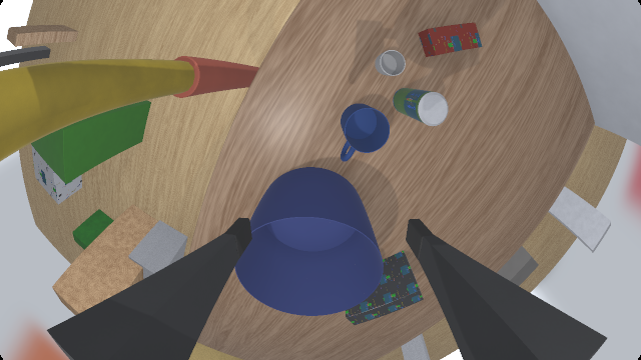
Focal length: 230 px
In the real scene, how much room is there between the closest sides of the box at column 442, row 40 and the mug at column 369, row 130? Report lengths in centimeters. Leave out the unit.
16.0
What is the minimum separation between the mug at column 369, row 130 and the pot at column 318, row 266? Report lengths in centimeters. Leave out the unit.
4.1
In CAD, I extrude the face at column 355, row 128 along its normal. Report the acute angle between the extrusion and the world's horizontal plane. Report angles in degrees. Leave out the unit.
90
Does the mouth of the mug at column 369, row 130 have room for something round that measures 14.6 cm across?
Nope.
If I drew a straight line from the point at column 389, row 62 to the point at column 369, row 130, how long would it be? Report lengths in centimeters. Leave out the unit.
14.4
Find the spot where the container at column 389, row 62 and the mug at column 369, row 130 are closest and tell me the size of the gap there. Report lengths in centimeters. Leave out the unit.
6.7
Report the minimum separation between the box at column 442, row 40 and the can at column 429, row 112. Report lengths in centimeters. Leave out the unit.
7.9
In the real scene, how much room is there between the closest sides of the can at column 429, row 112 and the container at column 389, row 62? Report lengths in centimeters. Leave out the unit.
3.2
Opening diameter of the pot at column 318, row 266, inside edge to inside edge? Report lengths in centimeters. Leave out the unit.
24.7
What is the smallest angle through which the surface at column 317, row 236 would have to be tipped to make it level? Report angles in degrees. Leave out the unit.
0
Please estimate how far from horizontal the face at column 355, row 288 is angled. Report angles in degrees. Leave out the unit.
90
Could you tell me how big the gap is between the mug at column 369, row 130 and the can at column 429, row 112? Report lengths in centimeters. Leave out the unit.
4.0
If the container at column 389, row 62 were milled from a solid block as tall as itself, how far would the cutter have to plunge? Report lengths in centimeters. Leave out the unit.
4.1
